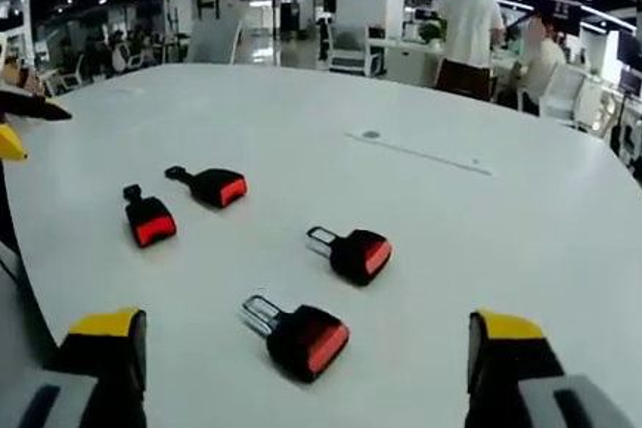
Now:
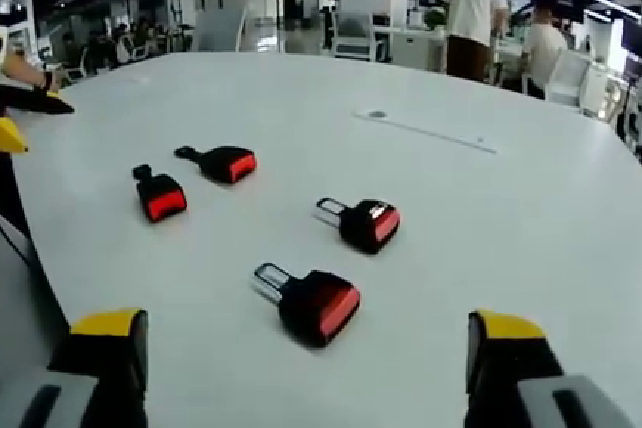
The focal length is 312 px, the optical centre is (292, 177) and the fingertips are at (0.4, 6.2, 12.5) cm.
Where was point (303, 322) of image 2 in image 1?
[291, 359]
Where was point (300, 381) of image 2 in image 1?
[288, 415]
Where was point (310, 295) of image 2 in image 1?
[298, 333]
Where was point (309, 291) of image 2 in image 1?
[297, 327]
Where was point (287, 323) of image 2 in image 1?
[275, 358]
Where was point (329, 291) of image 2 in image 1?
[318, 328]
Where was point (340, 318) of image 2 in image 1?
[328, 354]
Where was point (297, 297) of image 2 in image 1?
[285, 333]
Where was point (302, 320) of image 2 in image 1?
[290, 357]
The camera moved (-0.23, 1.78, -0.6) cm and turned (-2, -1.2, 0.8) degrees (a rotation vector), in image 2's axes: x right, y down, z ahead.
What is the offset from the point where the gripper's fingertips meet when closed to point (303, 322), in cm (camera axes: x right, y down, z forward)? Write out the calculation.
Same point in image 1: (291, 359)
Lens distortion: too large to triangulate
Depth by eye ≈ 20.3 cm
Right of the camera ≈ 0.7 cm
Down from the camera ≈ 10.2 cm
Offset = (right, down, depth) − fingertips = (0.7, 10.2, 20.3) − (0.4, 6.2, 12.5) = (0.3, 4.0, 7.8) cm
Between the fingers? no
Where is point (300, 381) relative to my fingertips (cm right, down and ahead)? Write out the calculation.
Same point in image 1: (288, 415)
Lens distortion: too large to triangulate
Depth by eye ≈ 17.9 cm
Right of the camera ≈ 0.5 cm
Down from the camera ≈ 13.9 cm
Offset = (right, down, depth) − fingertips = (0.5, 13.9, 17.9) − (0.4, 6.2, 12.5) = (0.1, 7.7, 5.4) cm
Between the fingers? no
